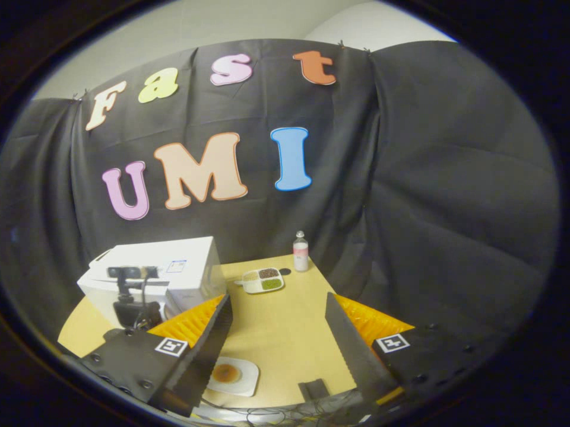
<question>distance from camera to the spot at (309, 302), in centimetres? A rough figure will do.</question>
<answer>56</answer>
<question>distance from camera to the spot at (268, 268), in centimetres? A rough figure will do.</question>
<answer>76</answer>
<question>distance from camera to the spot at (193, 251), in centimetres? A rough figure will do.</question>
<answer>49</answer>
